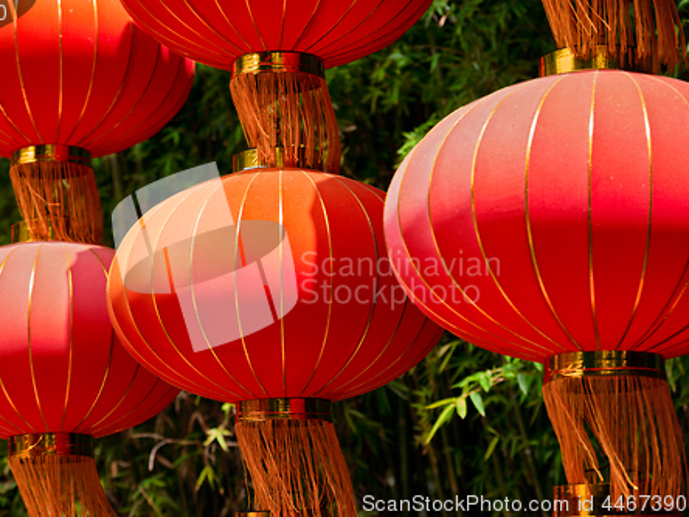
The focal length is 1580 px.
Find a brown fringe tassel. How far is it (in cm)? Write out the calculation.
Location: (289, 118)
Endpoints: (238, 75), (339, 162)
Span in the image = sqrt((339 - 238)^2 + (162 - 75)^2) = 133 px
Actual span ≈ 16.4 cm
Depth = focal length * actual span / span in the image = 1580 * 16.4 / 133 = 194.8 cm
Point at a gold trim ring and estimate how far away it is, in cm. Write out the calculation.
Location: (604, 365)
Endpoints: (543, 367), (663, 364)
Span in the image = sqrt((663 - 543)^2 + (367 - 364)^2) = 120 px
Actual span ≈ 12.3 cm
Depth = focal length * actual span / span in the image = 1580 * 12.3 / 120 = 161.9 cm
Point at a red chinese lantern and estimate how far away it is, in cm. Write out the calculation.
Location: (270, 317)
Endpoints: (211, 180), (354, 513)
Span in the image = sqrt((354 - 211)^2 + (513 - 180)^2) = 362 px
Actual span ≈ 41.1 cm
Depth = focal length * actual span / span in the image = 1580 * 41.1 / 362 = 179.4 cm
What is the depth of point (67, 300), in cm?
203.3
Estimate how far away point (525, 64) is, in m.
2.594
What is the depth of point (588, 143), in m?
1.518
